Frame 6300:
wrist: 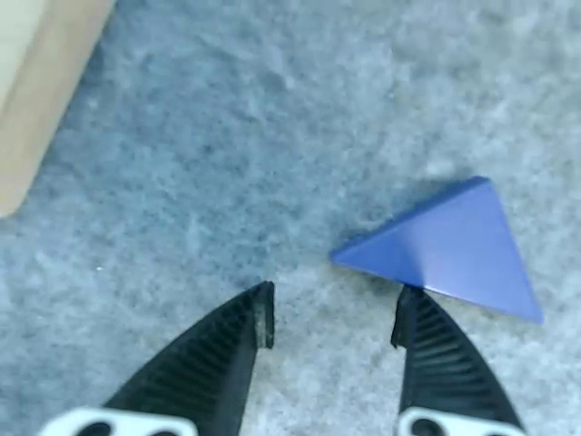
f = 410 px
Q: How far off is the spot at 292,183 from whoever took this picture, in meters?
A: 0.117
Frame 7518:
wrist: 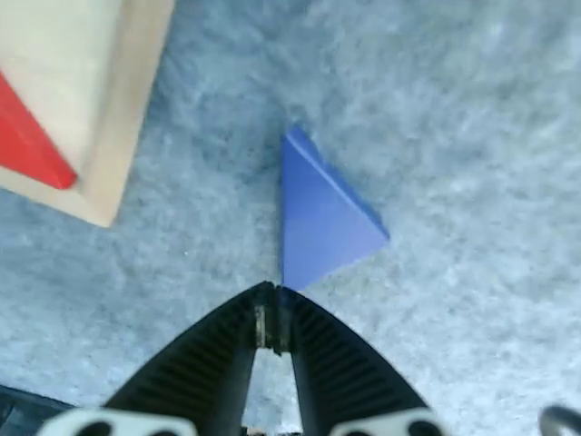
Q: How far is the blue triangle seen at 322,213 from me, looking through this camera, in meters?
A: 0.135
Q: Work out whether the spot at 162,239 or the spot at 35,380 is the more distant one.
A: spot at 35,380
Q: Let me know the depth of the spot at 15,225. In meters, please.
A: 0.149
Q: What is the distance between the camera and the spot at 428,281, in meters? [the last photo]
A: 0.153
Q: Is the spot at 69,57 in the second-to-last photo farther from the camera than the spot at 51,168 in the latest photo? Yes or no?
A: no
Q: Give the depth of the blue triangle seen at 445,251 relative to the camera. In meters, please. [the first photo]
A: 0.116
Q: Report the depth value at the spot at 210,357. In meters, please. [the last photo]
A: 0.094
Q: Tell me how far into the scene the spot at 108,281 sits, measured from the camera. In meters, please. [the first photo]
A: 0.120
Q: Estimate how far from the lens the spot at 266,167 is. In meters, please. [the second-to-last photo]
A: 0.115
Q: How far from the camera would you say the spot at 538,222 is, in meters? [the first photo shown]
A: 0.124
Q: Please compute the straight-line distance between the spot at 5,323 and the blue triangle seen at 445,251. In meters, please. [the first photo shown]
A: 0.130
